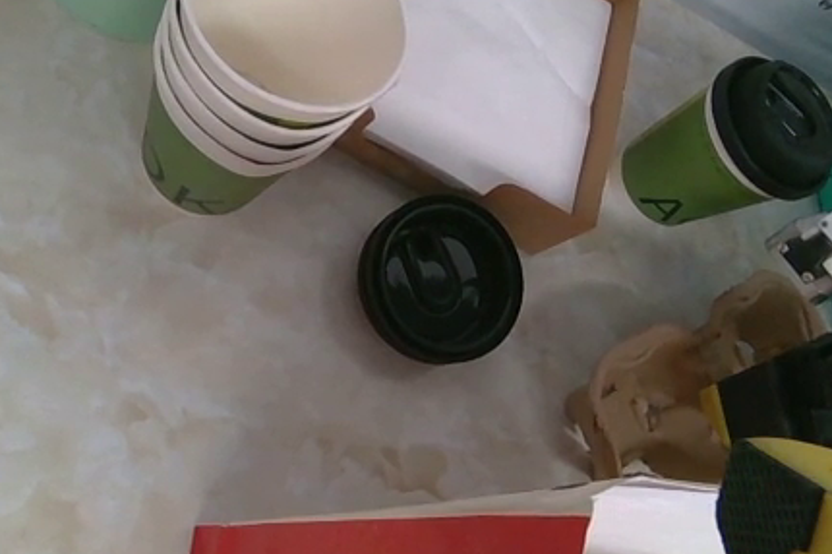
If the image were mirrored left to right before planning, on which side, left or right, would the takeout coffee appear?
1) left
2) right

1) left

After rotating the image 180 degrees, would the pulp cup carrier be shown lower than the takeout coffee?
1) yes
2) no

2) no

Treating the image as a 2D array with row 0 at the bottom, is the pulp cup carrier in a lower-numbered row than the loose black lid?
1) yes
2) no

1) yes

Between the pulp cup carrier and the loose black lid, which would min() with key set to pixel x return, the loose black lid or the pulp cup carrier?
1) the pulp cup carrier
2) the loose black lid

2) the loose black lid

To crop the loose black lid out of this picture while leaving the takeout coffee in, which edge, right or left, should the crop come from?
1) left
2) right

1) left

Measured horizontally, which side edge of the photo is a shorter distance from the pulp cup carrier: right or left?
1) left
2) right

2) right

